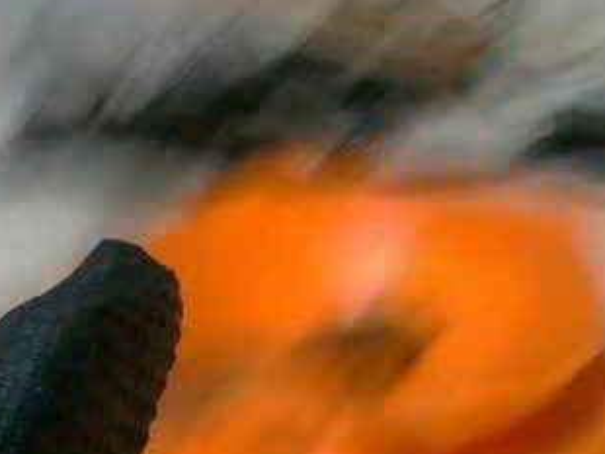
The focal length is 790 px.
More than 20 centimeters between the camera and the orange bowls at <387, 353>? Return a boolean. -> true
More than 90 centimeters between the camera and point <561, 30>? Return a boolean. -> false
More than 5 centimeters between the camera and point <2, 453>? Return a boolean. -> true
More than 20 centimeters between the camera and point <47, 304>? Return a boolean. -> false
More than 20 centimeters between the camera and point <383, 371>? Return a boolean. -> true
